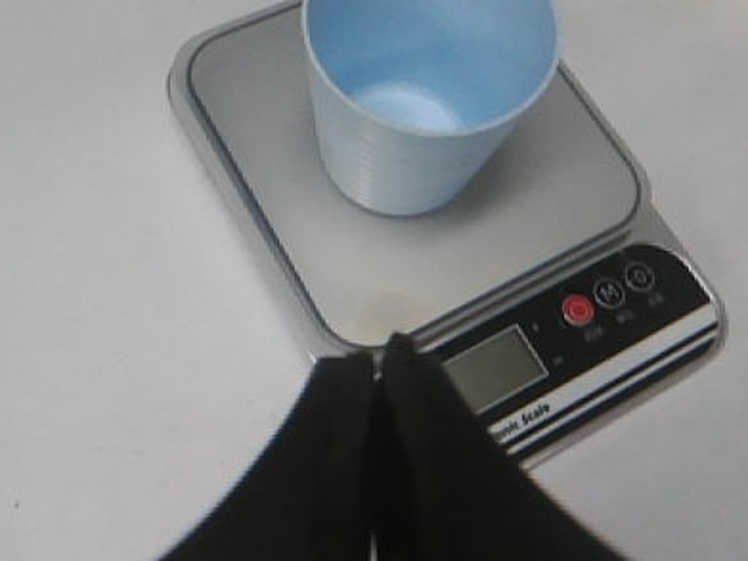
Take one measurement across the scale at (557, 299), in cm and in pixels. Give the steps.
Real span: about 14.0 cm
Edges: (285, 297), (597, 113)
Span in pixels = sqrt((597 - 285)^2 + (297 - 113)^2) = 362 px
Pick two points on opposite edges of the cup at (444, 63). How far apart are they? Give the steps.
Real span: about 7.2 cm
Edges: (308, 79), (555, 51)
Span in pixels = sqrt((555 - 308)^2 + (79 - 51)^2) = 249 px
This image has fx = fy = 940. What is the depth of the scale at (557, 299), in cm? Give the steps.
Distance from the camera = focal length * real span / span in pixels = 940 * 14.0 / 362 = 36.4 cm
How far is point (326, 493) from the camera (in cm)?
8.4
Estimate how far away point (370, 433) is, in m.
0.103
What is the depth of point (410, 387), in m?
0.110
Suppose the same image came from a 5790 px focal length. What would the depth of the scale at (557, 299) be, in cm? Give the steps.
Distance from the camera = focal length * real span / span in pixels = 5790 * 14.0 / 362 = 223.9 cm
